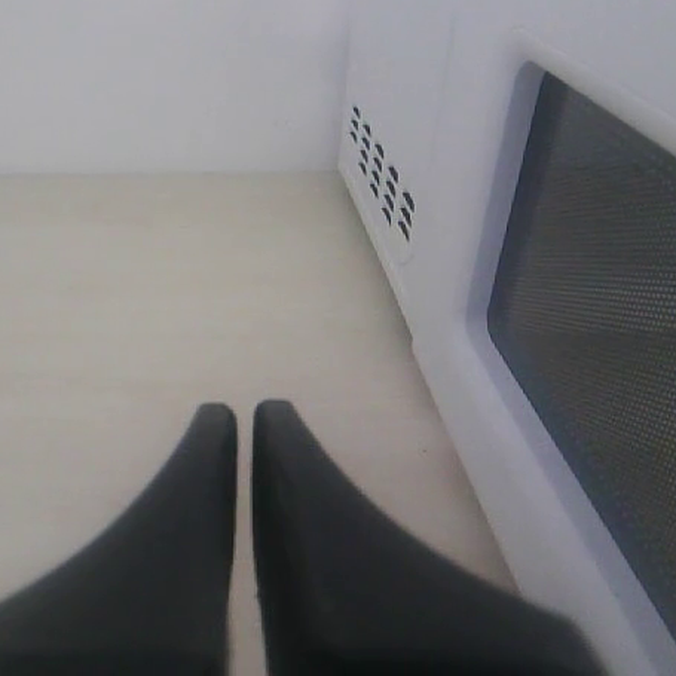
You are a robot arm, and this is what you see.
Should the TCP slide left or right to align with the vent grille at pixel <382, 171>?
Confirmed: right.
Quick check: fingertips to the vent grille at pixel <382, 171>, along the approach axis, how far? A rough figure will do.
Approximately 39 cm.
